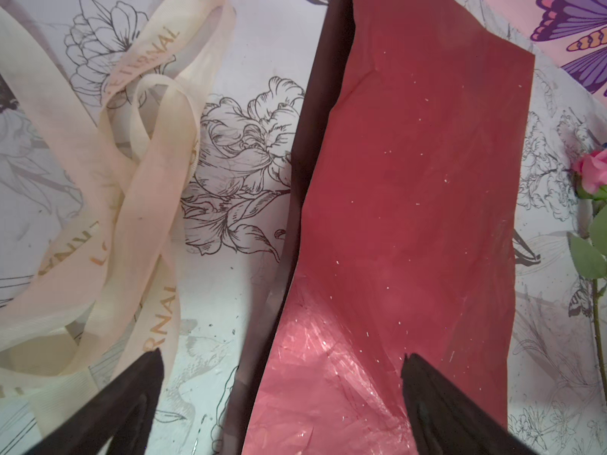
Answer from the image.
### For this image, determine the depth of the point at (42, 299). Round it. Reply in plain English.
The camera sees the point at (42, 299) at a depth of 11 centimeters.

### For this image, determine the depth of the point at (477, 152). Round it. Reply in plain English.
The camera sees the point at (477, 152) at a depth of 28 centimeters.

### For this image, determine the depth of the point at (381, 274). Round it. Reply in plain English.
The camera sees the point at (381, 274) at a depth of 21 centimeters.

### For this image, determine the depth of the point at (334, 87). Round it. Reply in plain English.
The camera sees the point at (334, 87) at a depth of 21 centimeters.

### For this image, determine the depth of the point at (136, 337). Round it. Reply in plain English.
The camera sees the point at (136, 337) at a depth of 13 centimeters.

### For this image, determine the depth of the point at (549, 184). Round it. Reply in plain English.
The camera sees the point at (549, 184) at a depth of 35 centimeters.

